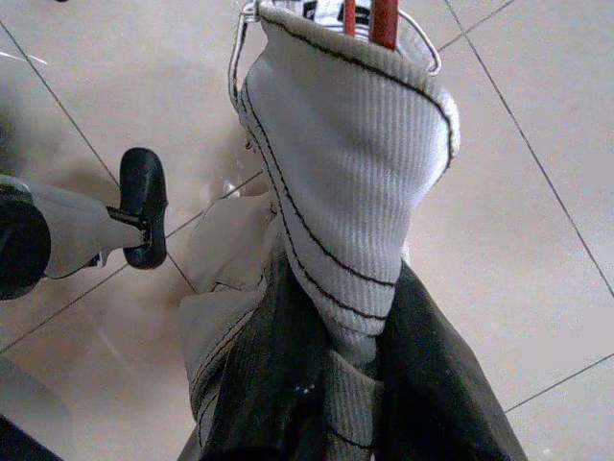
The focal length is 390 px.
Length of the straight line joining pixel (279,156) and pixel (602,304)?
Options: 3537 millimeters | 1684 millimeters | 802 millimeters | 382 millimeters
802 millimeters

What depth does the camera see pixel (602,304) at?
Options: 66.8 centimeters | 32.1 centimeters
66.8 centimeters

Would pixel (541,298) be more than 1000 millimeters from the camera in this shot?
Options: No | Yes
No

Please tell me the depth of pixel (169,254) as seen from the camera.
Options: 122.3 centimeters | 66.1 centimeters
66.1 centimeters

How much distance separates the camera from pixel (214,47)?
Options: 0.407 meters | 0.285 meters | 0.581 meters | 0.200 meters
0.581 meters

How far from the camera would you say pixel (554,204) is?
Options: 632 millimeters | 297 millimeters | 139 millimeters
632 millimeters

